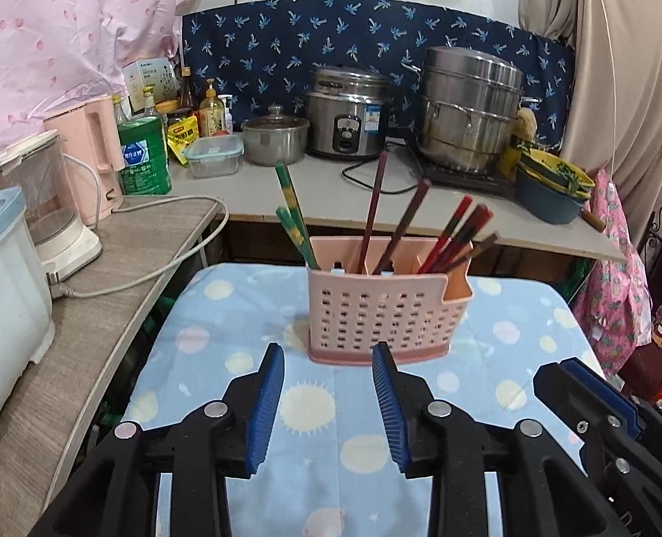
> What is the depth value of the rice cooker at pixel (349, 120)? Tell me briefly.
I'd estimate 0.752 meters.
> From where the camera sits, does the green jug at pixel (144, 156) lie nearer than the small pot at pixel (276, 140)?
Yep.
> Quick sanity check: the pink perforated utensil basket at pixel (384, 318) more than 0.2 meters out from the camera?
Yep.
